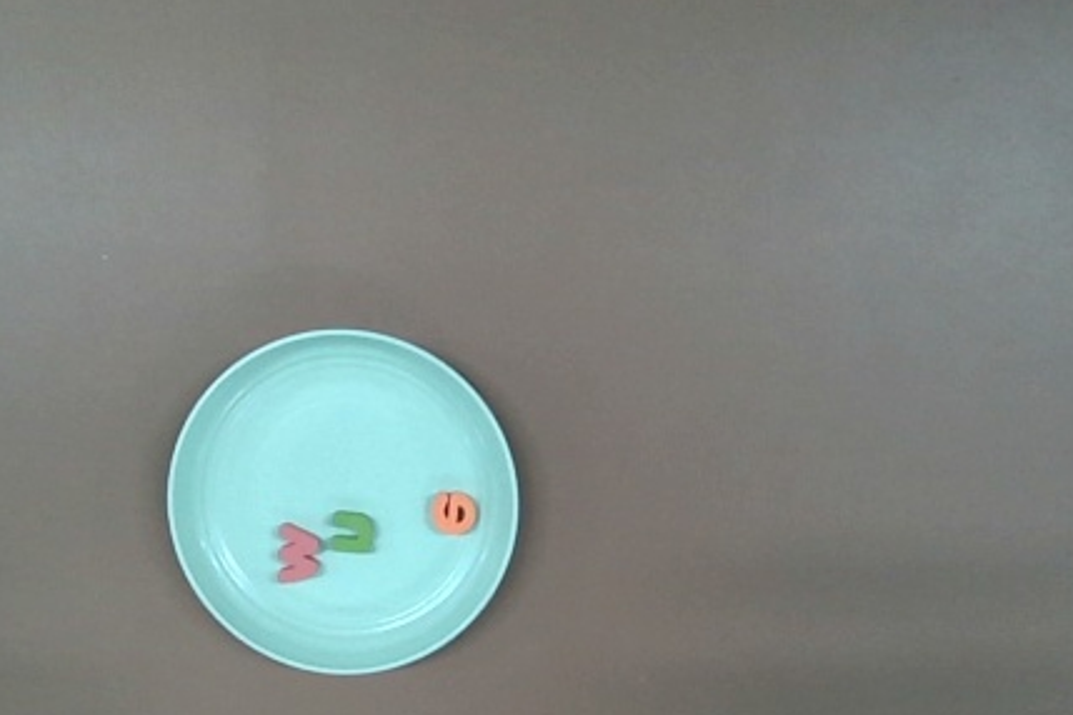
Operator: For my lab report, what is the width of the blue plate? Measure in cm. Answer in JSON.
Robot: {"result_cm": 19.8}
Operator: Could you estimate how far the blue plate is from the camera? Measure in cm. Answer in JSON.
Robot: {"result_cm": 55.9}
